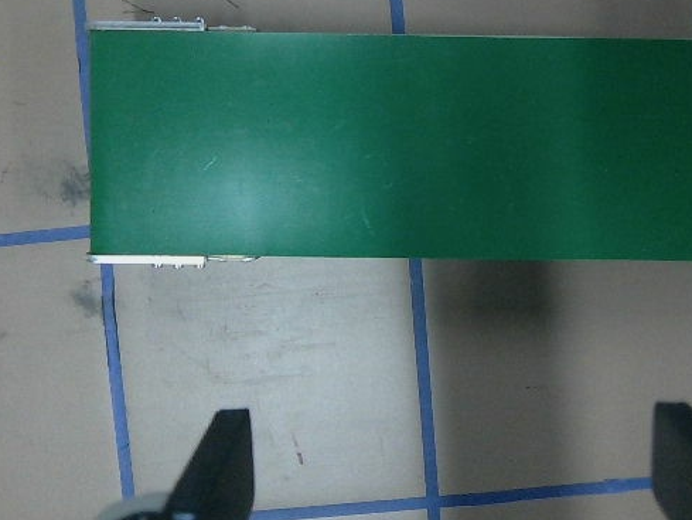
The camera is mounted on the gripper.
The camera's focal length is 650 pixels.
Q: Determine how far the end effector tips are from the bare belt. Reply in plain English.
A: Distance is 298 millimetres.
